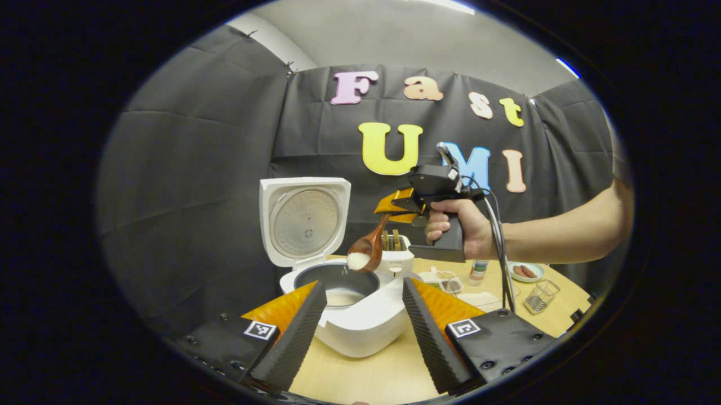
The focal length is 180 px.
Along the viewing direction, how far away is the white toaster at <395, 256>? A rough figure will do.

That's 0.58 m.

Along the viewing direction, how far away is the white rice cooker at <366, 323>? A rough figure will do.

That's 0.22 m.

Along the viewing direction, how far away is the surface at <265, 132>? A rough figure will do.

That's 0.85 m.

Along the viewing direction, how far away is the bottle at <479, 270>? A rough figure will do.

That's 0.56 m.

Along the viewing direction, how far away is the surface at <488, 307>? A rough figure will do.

That's 0.40 m.

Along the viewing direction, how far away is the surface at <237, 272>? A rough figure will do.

That's 0.70 m.

